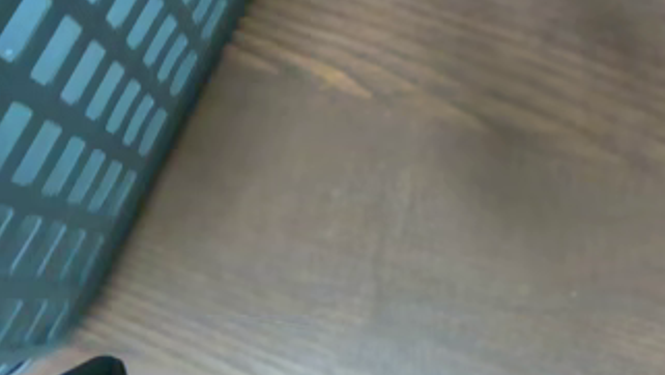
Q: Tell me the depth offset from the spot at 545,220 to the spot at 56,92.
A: Approximately -10.8 centimetres.
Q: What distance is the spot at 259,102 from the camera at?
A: Depth: 43.3 centimetres.
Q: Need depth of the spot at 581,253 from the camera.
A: Its depth is about 38.0 centimetres.
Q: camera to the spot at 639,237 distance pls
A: Around 37.6 centimetres.
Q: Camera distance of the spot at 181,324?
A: Maybe 41.0 centimetres.
